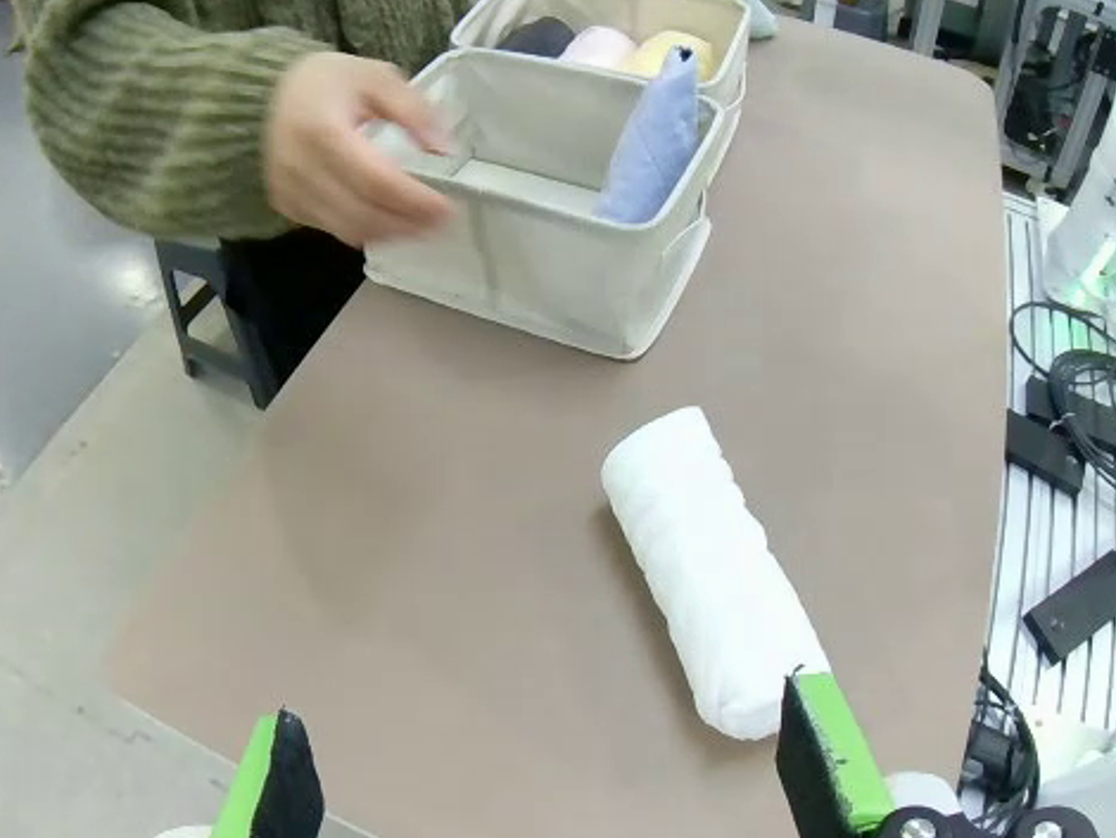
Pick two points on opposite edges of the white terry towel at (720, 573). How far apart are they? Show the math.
Real size ≈ 7.8 cm
Opposite edges: (657, 602), (768, 553)
Size in the image = √((768 − 657)² + (602 − 553)²) = 121 px
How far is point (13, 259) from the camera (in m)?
2.317
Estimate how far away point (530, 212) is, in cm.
63.4
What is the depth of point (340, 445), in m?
0.683
